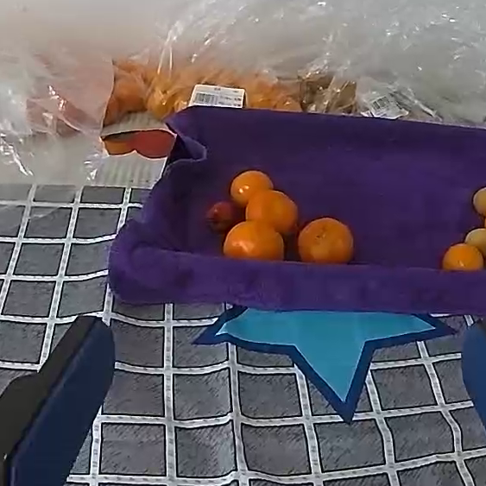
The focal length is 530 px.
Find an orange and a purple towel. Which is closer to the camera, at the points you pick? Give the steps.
Orange: pixel (328, 243), depth ≈ 37.2 cm
Purple towel: pixel (400, 180), depth ≈ 48.3 cm
Comparison: 37.2 < 48.3
Answer: orange
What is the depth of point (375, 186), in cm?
47.5
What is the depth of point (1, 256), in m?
0.367
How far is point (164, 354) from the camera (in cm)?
31.9
